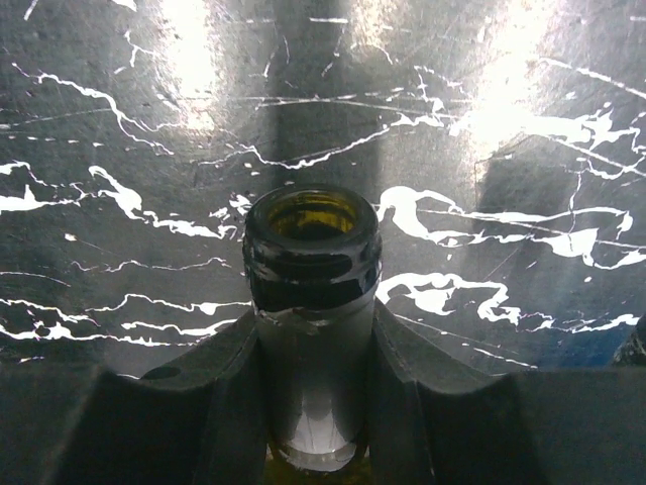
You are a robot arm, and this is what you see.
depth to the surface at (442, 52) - 4.7 inches.
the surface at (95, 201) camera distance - 5.6 inches.
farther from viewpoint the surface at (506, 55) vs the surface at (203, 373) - The surface at (506, 55).
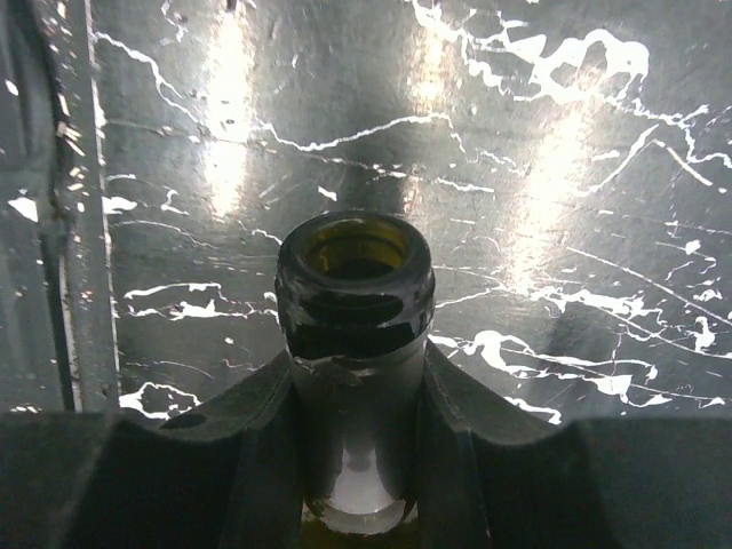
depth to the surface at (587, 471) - 1.5 inches.
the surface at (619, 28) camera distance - 6.4 inches.
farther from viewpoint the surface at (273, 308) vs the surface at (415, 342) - The surface at (273, 308).
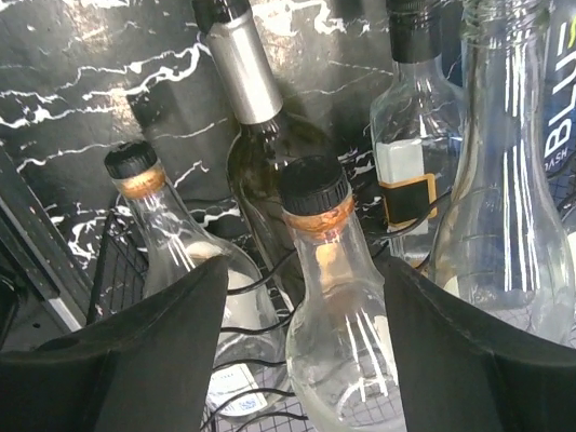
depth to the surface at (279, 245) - 11.5 inches.
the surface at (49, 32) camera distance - 10.0 inches.
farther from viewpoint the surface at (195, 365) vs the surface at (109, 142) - The surface at (109, 142).
